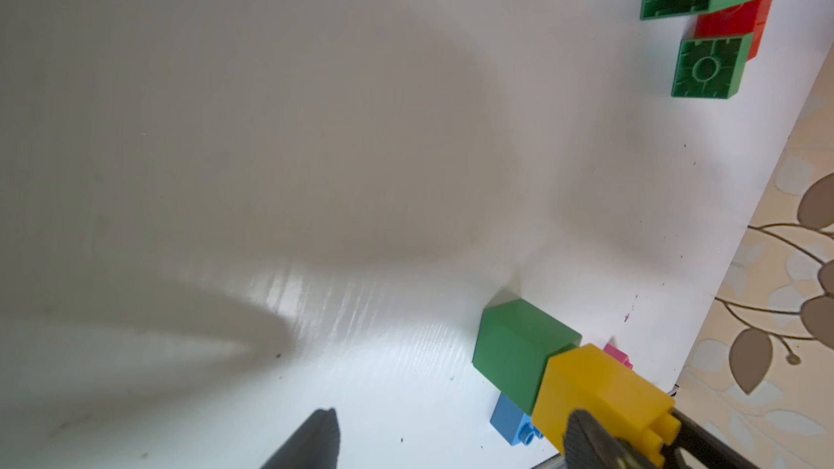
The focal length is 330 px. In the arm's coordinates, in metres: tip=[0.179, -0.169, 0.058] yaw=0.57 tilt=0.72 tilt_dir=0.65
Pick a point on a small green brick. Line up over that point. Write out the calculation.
Small green brick: pixel (523, 337)
Spot straight below the gripper: (376, 344)
Error right in the picture ≈ 0.059 m
Error up in the picture ≈ -0.012 m, ignoring height (the point only appears above the landing spot because of the viewpoint)
Picture right, in the arm's axes = (cos(yaw), sin(yaw)) = (cos(0.57), sin(0.57)) = (0.842, 0.540)
Picture up, in the arm's axes = (-sin(yaw), cos(yaw)) = (-0.540, 0.842)
Move = error right · picture right + error up · picture up = 0.059 · (0.842, 0.540) + (-0.012) · (-0.540, 0.842) = (0.056, 0.022) m
New position = tip + move = (0.179, -0.169) + (0.056, 0.022) = (0.235, -0.147) m
Length of the move = √(0.056² + 0.022²) = 0.060 m
Lined up already (within 0.02 m)? 0.060 ≥ 0.02, so no
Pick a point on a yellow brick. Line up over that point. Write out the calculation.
Yellow brick: pixel (589, 382)
Spot straight below the gripper: (376, 344)
Error right in the picture ≈ 0.062 m
Error up in the picture ≈ -0.016 m
Picture right, in the arm's axes = (cos(yaw), sin(yaw)) = (cos(0.57), sin(0.57)) = (0.842, 0.540)
Picture up, in the arm's axes = (-sin(yaw), cos(yaw)) = (-0.540, 0.842)
Move = error right · picture right + error up · picture up = 0.062 · (0.842, 0.540) + (-0.016) · (-0.540, 0.842) = (0.061, 0.020) m
New position = tip + move = (0.179, -0.169) + (0.061, 0.020) = (0.240, -0.149) m
Length of the move = √(0.061² + 0.020²) = 0.064 m
Lined up already (within 0.02 m)? 0.064 ≥ 0.02, so no
